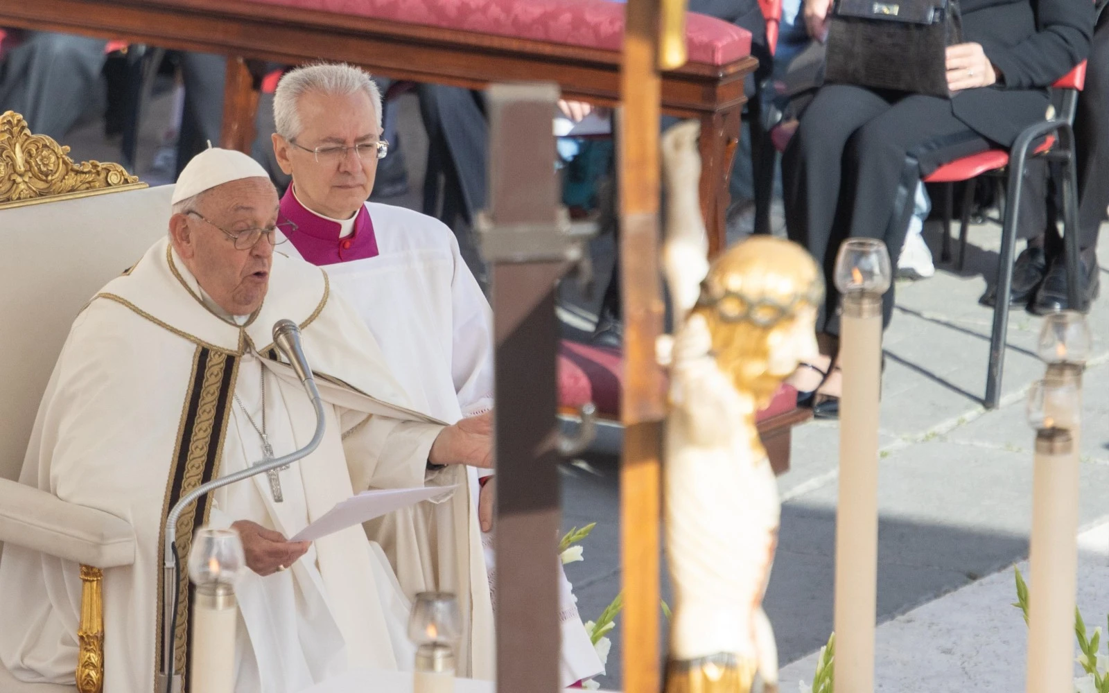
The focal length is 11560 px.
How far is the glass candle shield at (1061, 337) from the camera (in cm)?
1236.4
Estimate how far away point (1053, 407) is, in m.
12.066
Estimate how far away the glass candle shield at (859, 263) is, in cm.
1445.7
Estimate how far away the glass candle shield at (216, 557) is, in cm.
1218.7
